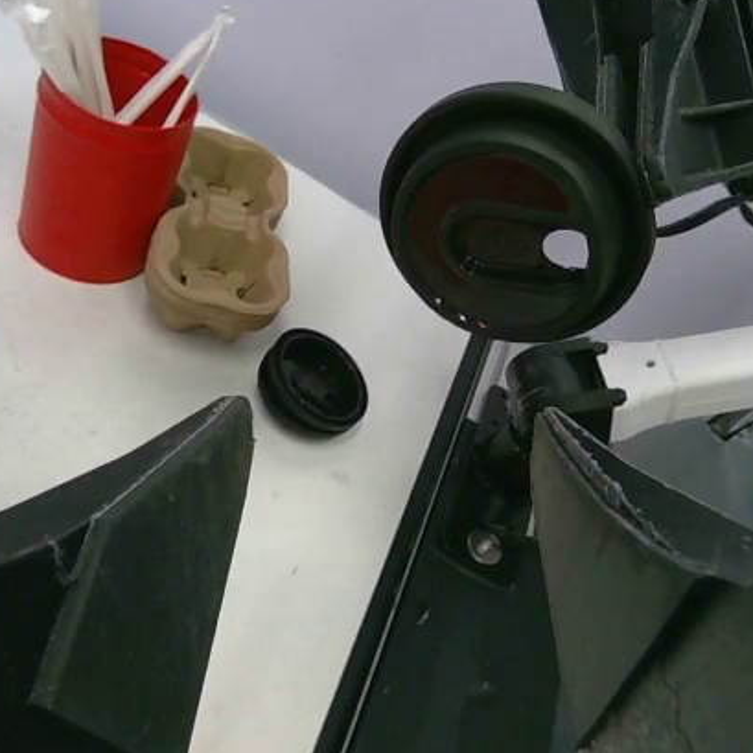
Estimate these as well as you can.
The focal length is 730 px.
- Suppose someone exchanges the positions of the black round lid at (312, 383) and the red cup; where would the black round lid sit relative to the red cup in the photo, right or left?
= left
- To get the black round lid sliding toward the red cup, which side of it do I hit, left or right, camera view?
= right
